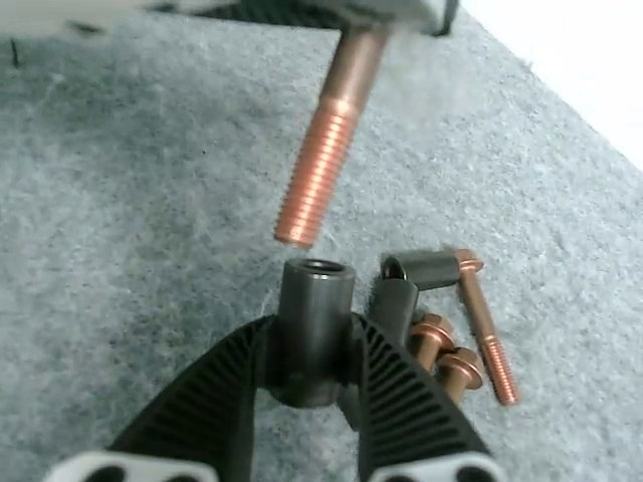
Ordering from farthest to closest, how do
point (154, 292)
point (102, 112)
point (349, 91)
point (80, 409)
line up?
point (102, 112) > point (154, 292) > point (80, 409) > point (349, 91)

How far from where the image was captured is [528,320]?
0.788 ft

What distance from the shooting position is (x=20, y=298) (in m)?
0.156

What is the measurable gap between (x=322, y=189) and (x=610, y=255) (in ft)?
0.907

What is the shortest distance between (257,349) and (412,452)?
0.148 feet

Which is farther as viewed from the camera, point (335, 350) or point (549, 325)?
point (549, 325)

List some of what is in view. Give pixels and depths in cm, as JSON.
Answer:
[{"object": "dark sleeve", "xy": [316, 295], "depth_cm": 11.3}]

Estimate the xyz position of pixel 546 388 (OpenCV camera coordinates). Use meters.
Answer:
(0.101, 0.070, 0.218)

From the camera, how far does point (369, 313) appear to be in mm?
202

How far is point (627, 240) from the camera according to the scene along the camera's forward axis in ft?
1.057

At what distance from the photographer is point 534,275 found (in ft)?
0.864

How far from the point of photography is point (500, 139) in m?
0.339

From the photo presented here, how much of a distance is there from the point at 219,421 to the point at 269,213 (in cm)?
13.8

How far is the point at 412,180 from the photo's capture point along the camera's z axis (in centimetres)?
27.1

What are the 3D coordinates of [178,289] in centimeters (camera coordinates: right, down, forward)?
(-6.1, 1.9, 17.8)

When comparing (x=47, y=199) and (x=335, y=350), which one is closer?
(x=335, y=350)

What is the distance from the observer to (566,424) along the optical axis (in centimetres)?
21.1

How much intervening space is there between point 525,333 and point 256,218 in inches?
5.85
